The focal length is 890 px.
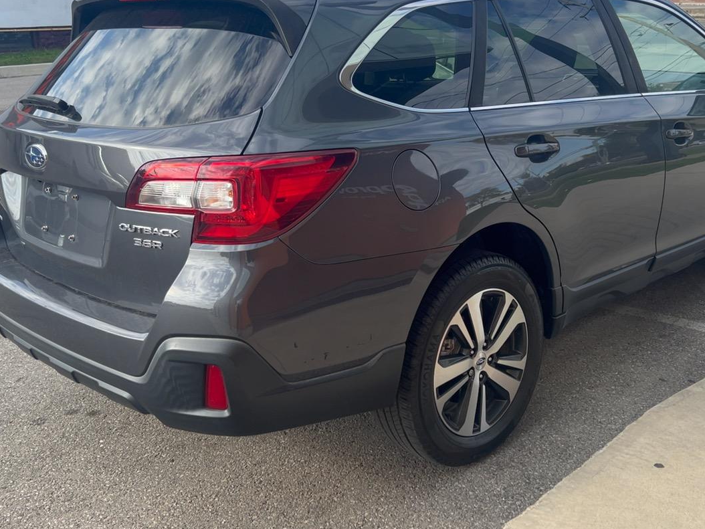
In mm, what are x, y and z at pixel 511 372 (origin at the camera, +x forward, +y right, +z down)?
(3323, 598, 407)

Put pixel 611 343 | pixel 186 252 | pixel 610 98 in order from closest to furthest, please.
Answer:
1. pixel 186 252
2. pixel 610 98
3. pixel 611 343

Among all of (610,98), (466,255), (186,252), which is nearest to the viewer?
(186,252)

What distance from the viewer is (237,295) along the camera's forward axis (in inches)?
98.5

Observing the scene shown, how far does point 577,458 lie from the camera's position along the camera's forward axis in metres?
3.31

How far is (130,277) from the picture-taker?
9.01 ft

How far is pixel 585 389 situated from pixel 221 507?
170 centimetres

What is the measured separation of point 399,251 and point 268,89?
0.63 metres

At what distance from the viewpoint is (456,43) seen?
10.4 feet

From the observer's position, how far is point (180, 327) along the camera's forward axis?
8.43 feet

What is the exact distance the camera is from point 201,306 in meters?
2.53

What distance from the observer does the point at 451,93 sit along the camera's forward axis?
306 cm

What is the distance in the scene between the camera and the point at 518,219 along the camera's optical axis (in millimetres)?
3123

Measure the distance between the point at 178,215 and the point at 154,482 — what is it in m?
1.14

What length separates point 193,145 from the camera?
2582 mm

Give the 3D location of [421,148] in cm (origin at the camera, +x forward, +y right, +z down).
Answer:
(283, 22, -37)

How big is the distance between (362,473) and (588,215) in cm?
133

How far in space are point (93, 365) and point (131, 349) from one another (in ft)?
0.71

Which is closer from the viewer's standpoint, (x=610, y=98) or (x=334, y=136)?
(x=334, y=136)

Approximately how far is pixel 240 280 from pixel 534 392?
1.78 m

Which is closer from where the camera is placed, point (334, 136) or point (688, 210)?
point (334, 136)

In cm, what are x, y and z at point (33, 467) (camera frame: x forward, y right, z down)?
(334, -117, 74)

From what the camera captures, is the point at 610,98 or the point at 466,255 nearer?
the point at 466,255
